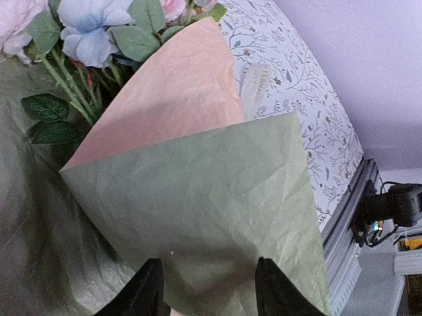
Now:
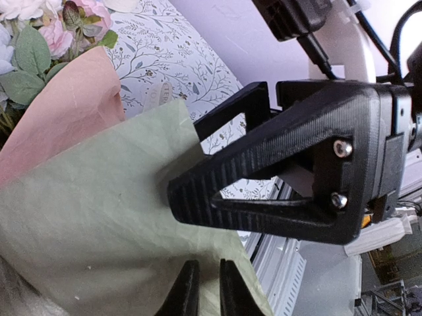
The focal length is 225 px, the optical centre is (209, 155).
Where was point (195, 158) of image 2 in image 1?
moved
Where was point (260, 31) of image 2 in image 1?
[350, 28]
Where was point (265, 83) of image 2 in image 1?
moved
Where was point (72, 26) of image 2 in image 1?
out of view
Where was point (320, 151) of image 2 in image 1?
moved
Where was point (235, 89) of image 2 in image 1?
[322, 82]
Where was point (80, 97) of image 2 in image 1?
[201, 63]
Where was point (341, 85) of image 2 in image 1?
moved
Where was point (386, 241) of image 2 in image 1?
out of view
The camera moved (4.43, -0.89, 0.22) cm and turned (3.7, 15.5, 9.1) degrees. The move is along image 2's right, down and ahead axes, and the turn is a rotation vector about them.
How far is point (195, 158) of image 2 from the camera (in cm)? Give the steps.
In image 1: it moved, so can't triangulate
Depth by eye ≈ 9.4 cm
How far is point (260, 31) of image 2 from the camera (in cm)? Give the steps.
In image 1: (350, 28)
Lens distortion: too large to triangulate
Depth by eye ≈ 57.0 cm
